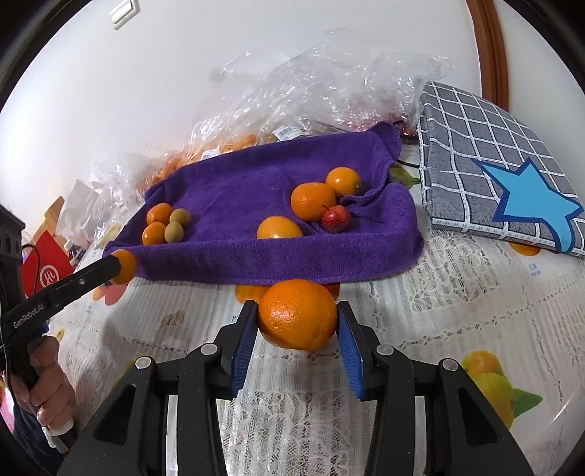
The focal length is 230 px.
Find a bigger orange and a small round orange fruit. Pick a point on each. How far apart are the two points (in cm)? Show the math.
Bigger orange: pixel (297, 313), depth ≈ 10.0 cm
Small round orange fruit: pixel (311, 199), depth ≈ 18.9 cm
Difference across the image ≈ 7.3 cm
Depth difference = 18.9 − 10.0 = 8.9 cm
Total distance = √(difference across the image² + depth difference²) = √(7.3² + 8.9²) = 11.5 cm
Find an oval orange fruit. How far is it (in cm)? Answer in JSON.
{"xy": [344, 181], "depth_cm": 20.1}
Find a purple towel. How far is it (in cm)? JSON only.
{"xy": [230, 192], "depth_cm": 29.1}
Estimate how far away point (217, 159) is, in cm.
33.2
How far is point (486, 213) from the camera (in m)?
0.135
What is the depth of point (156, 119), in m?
0.418
